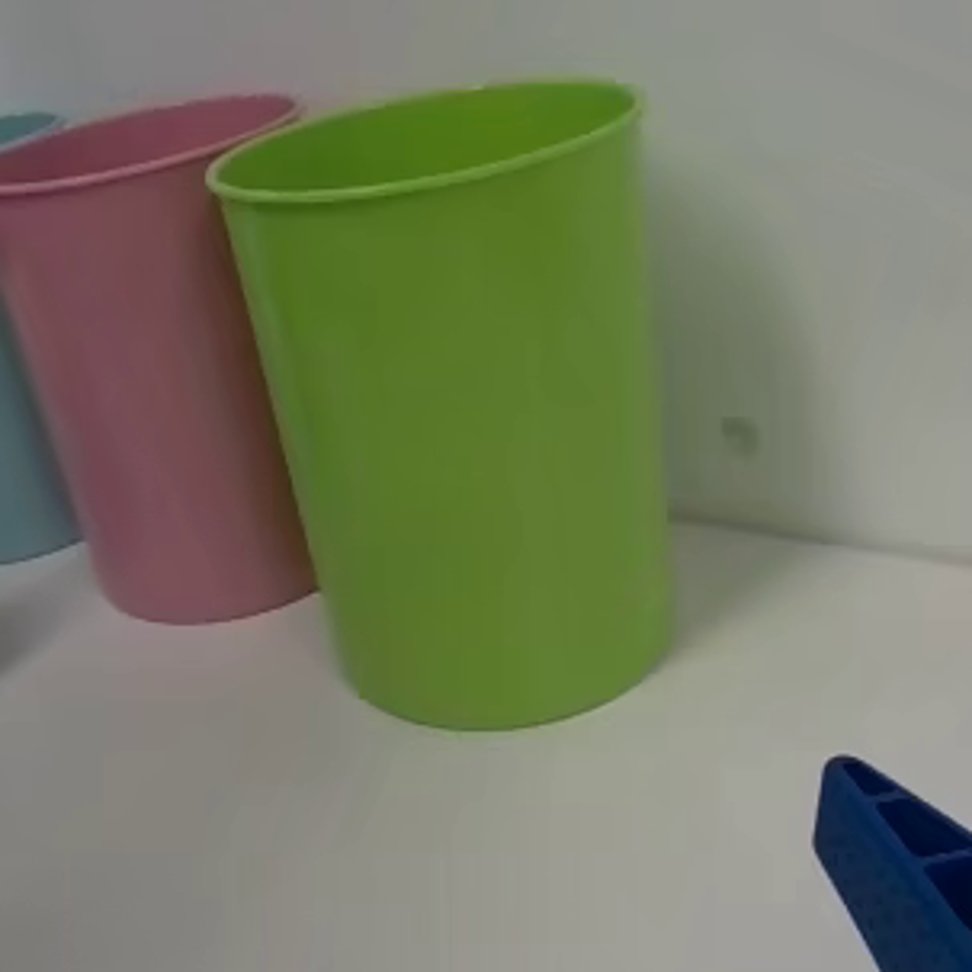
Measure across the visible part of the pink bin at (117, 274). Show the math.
True size ≈ 26.1 cm
Edge pixels: (127, 113), (144, 617)
Size in the image = sqrt((144 - 127)^2 + (617 - 113)^2) = 504 px
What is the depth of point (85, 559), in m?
0.709
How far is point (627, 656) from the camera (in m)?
0.504
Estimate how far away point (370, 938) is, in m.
0.418
